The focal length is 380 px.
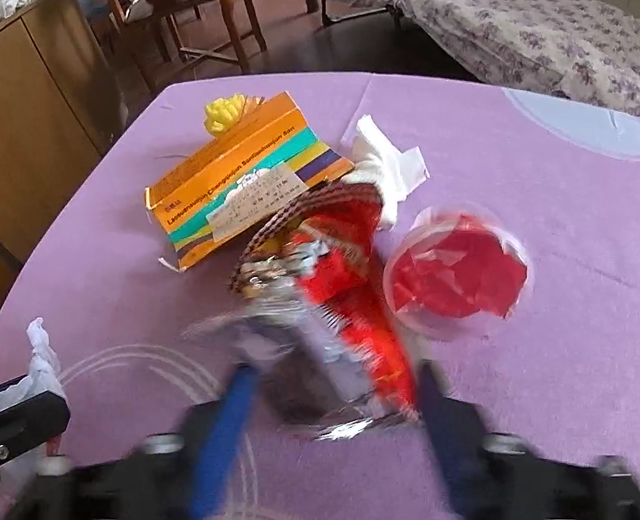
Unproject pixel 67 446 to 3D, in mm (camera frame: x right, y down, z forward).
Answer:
(-133, 94, 147)

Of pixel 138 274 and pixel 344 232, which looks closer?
pixel 344 232

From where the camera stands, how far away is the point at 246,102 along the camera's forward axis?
0.207 metres

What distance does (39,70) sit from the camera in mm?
699

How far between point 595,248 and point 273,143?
0.184 m

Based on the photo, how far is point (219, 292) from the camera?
0.605 ft

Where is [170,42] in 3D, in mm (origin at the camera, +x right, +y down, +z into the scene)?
(-788, -1134, 1641)

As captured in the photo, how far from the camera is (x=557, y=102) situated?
0.233m

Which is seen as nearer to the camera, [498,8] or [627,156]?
[627,156]

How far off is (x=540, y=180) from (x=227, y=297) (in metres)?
0.184

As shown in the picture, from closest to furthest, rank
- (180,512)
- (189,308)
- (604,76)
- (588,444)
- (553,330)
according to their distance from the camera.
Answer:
1. (180,512)
2. (588,444)
3. (553,330)
4. (189,308)
5. (604,76)

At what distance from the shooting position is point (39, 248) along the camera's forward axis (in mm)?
246

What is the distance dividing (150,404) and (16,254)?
58.5 cm

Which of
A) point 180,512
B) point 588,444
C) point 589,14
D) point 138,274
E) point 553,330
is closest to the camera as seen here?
point 180,512

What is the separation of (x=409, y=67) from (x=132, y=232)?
127.5 cm

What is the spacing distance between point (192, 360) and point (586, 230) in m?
0.210

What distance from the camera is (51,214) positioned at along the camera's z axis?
66.8cm

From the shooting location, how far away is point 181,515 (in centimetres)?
6.0

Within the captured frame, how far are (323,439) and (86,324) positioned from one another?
15.3cm

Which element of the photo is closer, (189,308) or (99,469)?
(99,469)

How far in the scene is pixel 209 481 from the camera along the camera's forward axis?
0.071m

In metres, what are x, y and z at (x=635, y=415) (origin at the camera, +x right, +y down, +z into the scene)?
(0.133, 0.065, 0.109)

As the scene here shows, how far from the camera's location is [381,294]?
152 millimetres
